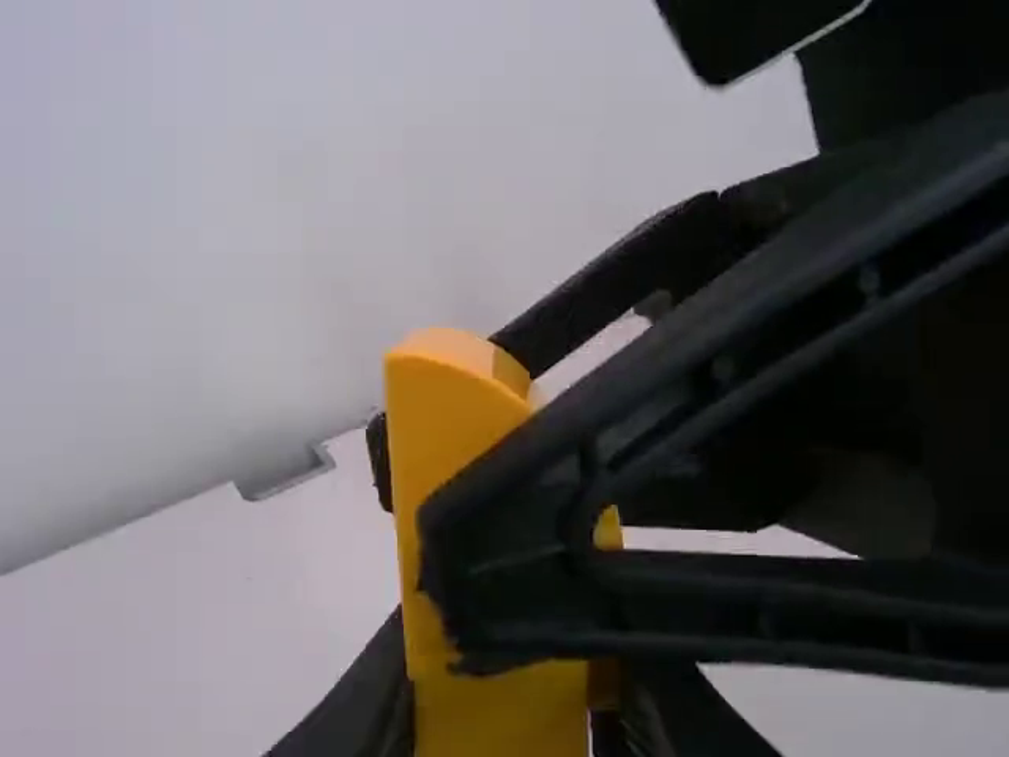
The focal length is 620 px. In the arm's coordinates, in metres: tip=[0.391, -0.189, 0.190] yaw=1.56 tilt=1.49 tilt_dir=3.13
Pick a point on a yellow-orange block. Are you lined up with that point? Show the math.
Yellow-orange block: pixel (450, 429)
Spot straight below the gripper: (521, 608)
Error right in the picture: about -0.008 m
Error up in the picture: about -0.013 m (measured parallel to the ground, though from here the point appears above the landing spot)
Picture right, in the arm's axes = (cos(yaw), sin(yaw)) = (cos(1.56), sin(1.56)) = (0.011, 1.000)
Picture up, in the arm's axes = (-sin(yaw), cos(yaw)) = (-1.000, 0.011)
Move = error right * picture right + error up * picture up = -0.008 * (0.011, 1.000) + (-0.013) * (-1.000, 0.011) = (0.013, -0.008) m
Target = tip + move = (0.391, -0.189) + (0.013, -0.008) = (0.404, -0.197) m
Length of the move = sqrt(0.013^2 + (-0.008)^2) = 0.015 m
Lined up (within 0.02 m)? 0.015 < 0.02, so yes
